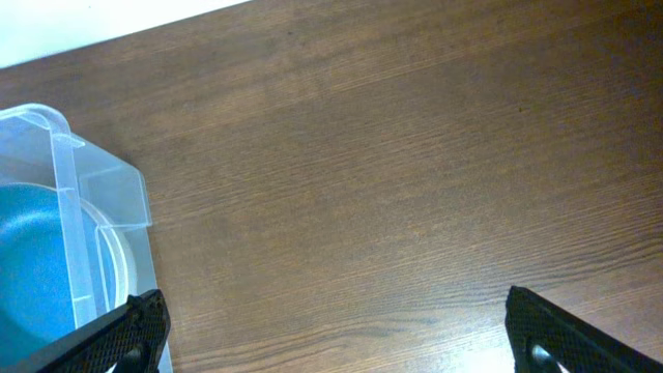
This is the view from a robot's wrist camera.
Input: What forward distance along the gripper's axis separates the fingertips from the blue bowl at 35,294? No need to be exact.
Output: 0.19 m.
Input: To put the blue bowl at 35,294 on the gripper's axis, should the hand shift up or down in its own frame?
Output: Down.
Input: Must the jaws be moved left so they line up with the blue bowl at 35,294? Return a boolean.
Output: True
